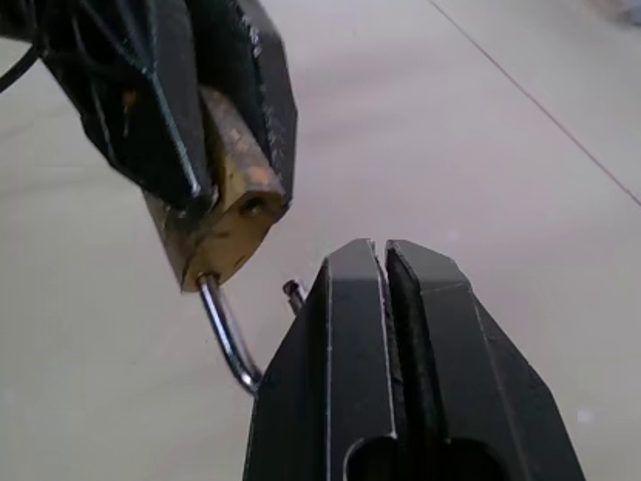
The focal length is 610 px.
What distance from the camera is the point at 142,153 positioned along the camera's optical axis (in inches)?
3.66

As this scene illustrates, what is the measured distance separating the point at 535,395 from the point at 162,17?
7.3cm

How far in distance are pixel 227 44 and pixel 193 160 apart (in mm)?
32

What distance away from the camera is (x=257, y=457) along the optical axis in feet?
0.203

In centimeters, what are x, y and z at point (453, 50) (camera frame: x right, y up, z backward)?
(8.5, 12.1, -38.7)

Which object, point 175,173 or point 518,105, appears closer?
point 175,173

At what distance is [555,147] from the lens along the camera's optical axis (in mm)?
329

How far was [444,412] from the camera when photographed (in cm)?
6.1

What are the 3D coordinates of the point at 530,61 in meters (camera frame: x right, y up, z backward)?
(0.133, 0.114, -0.385)

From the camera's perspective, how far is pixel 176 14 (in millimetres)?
94

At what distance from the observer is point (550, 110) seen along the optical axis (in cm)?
35.1

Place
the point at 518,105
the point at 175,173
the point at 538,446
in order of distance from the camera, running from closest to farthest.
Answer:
the point at 538,446
the point at 175,173
the point at 518,105

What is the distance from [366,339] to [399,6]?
1.290 feet

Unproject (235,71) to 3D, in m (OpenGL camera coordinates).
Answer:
(-0.015, 0.030, -0.108)

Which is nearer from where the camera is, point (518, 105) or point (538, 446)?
point (538, 446)

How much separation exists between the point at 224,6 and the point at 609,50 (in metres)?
0.363

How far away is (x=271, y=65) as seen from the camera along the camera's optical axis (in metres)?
0.106

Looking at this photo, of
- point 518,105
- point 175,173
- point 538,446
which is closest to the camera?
point 538,446

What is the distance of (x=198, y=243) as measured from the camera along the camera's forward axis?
0.094 meters

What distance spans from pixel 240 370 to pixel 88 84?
0.053 meters

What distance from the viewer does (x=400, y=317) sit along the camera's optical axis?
79 mm

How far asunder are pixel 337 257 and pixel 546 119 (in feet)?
0.948
